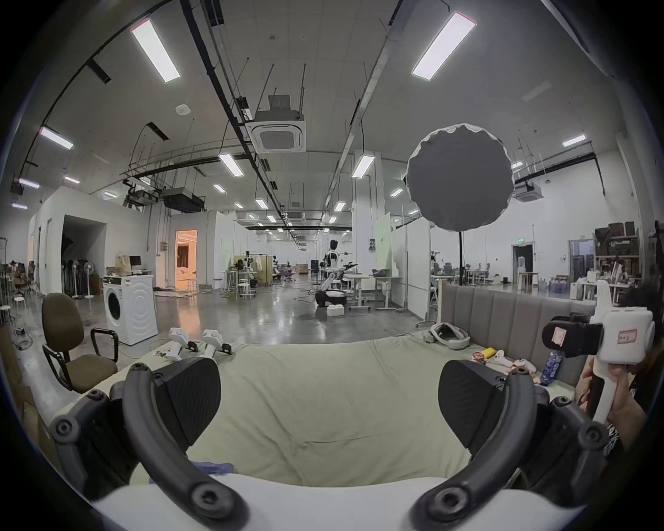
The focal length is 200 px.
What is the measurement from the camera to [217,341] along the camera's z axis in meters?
0.883

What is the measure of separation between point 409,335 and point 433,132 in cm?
139.8

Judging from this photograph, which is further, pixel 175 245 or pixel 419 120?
pixel 175 245

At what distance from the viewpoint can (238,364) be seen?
854 mm

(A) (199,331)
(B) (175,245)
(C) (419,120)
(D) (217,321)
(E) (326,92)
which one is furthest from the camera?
(B) (175,245)

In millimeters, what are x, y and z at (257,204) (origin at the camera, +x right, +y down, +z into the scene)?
(-3189, -2680, 7776)

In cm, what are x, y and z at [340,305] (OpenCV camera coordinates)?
(16.3, 77.5, 386.6)

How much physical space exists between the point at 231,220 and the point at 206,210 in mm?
1174

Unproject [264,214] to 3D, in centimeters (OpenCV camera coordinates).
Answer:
(-282.7, -218.1, 779.0)

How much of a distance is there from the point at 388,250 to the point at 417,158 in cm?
317.5

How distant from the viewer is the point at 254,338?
248.8 centimetres

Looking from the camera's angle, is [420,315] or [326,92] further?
[326,92]

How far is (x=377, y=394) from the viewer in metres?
0.652

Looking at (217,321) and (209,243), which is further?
(209,243)

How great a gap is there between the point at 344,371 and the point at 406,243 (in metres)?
3.452

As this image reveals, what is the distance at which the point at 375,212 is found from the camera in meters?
6.627

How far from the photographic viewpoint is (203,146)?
471.6 cm

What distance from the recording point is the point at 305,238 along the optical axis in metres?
7.743

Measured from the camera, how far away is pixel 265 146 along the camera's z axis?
10.576 ft

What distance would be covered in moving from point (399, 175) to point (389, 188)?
0.765m

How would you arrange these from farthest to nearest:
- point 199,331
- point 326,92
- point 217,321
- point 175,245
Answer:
point 175,245 > point 326,92 > point 217,321 > point 199,331

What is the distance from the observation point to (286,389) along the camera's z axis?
0.691 m

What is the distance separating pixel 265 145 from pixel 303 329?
3433mm
